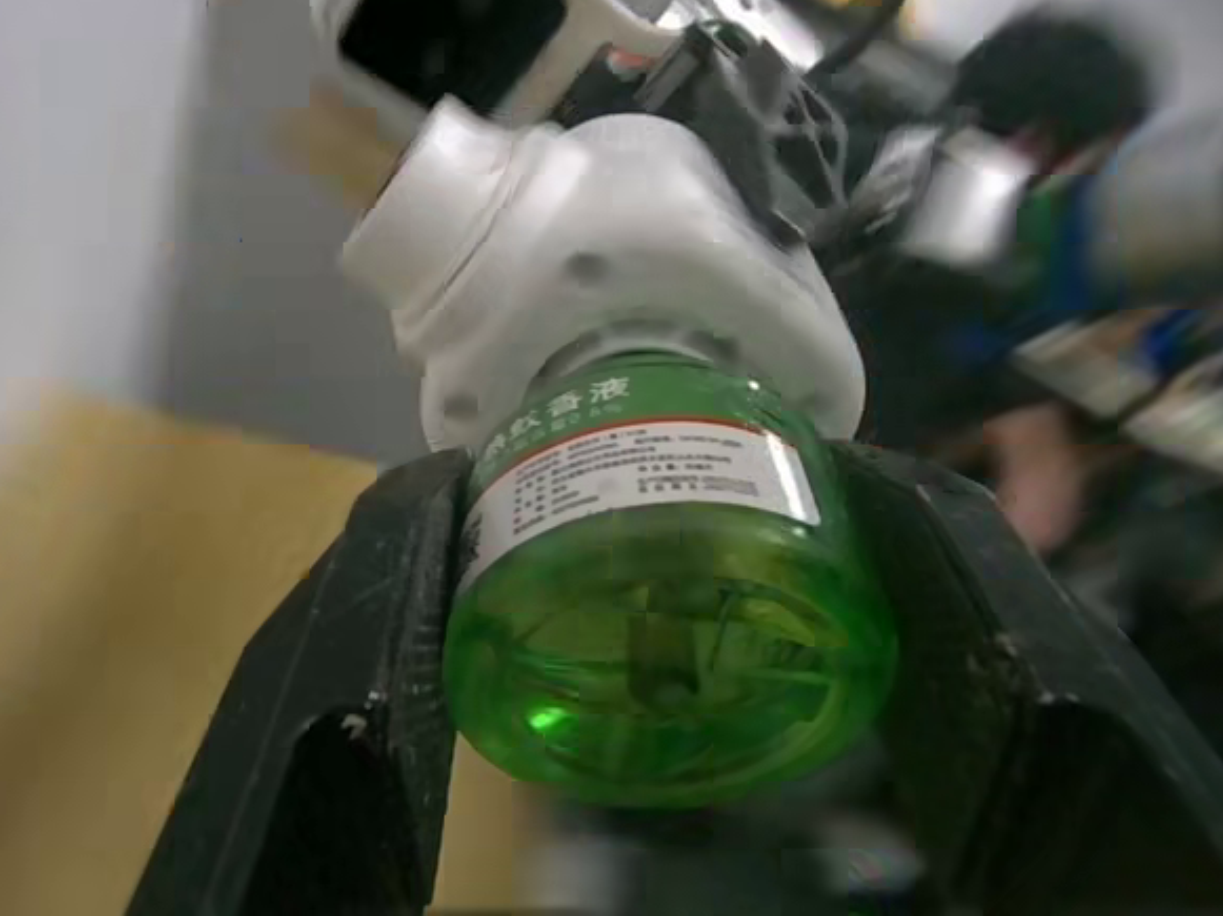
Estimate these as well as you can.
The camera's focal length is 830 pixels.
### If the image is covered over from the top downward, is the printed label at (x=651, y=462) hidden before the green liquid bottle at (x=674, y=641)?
yes

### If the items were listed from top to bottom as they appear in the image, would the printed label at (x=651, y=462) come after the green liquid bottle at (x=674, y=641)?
no

